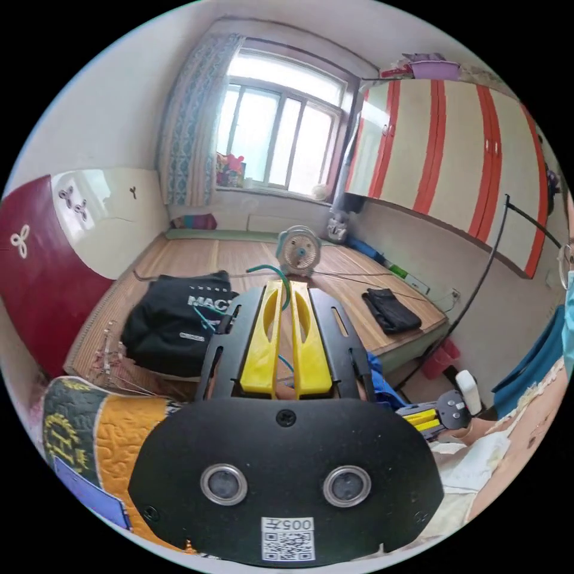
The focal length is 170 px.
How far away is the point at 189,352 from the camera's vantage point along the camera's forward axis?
1.212 ft

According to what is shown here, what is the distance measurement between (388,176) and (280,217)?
1363 mm

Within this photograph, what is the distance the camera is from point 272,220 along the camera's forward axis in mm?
2048

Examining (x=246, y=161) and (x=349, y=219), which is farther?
(x=349, y=219)

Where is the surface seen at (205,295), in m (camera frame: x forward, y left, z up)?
(0.544, 0.289, -0.021)

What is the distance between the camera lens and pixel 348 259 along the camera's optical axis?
5.838ft

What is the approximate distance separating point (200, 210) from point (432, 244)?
8.577 feet

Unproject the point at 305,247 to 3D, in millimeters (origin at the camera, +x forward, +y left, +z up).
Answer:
(1162, -113, 295)

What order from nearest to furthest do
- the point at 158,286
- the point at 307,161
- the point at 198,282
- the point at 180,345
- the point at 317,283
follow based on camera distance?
the point at 180,345, the point at 158,286, the point at 198,282, the point at 317,283, the point at 307,161

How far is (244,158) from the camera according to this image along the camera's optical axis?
1.707 meters

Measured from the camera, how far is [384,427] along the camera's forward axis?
41 millimetres

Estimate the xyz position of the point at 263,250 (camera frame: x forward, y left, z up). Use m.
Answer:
(1.545, 0.242, 0.371)

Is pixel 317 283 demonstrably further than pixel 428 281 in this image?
No

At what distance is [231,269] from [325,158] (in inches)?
89.76

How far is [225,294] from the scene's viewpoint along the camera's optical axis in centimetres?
58.8

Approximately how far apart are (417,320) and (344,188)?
169.7 centimetres

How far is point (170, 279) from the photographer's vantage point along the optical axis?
0.558 meters

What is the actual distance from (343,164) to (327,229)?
0.906 m

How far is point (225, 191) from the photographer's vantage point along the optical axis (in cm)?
164.9

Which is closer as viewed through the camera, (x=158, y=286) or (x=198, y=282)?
(x=158, y=286)

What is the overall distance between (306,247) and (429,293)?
1.504 metres

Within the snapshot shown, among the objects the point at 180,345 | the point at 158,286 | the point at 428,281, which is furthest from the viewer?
the point at 428,281

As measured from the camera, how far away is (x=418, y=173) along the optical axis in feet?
3.128
